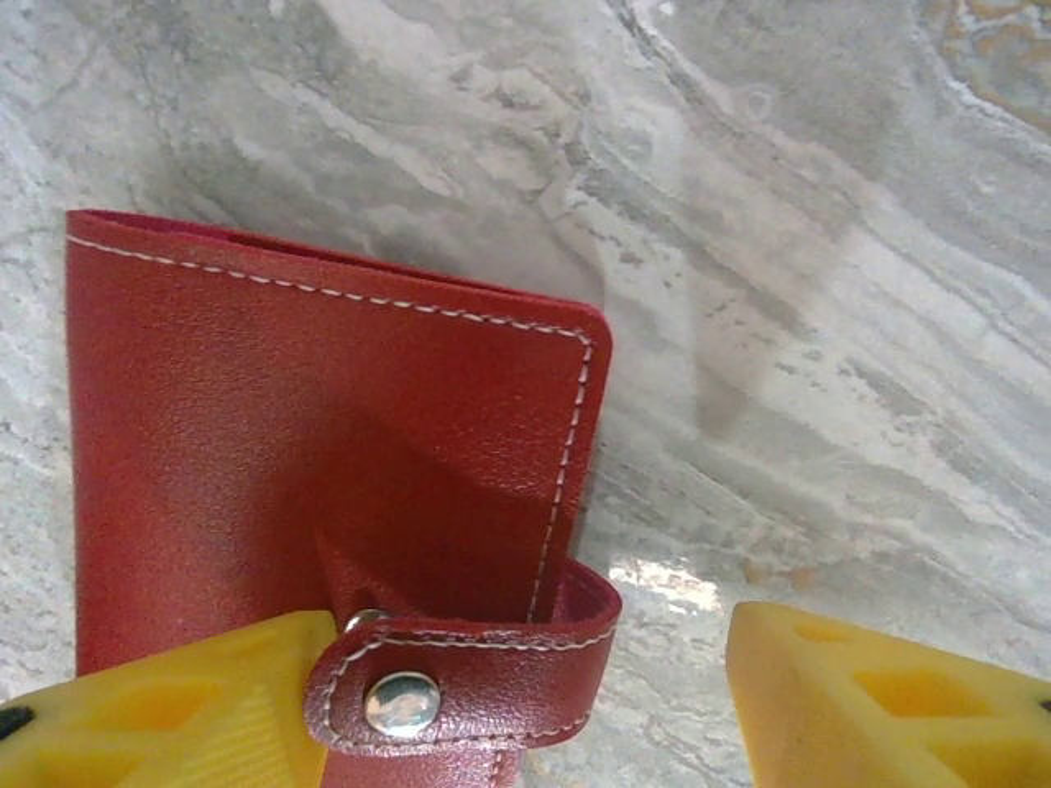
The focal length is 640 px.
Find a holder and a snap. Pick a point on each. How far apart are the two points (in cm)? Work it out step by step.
Holder: pixel (329, 411), depth ≈ 8.4 cm
Snap: pixel (403, 701), depth ≈ 8.0 cm
Difference across the image ≈ 3.8 cm
Depth difference = 8.4 - 8.0 = 0.4 cm
Distance = √(difference across the image² + depth difference²) = √(3.8² + 0.4²) = 3.8 cm
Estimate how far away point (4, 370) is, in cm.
10.9
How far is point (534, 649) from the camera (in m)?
0.085
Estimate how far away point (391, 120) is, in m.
0.091
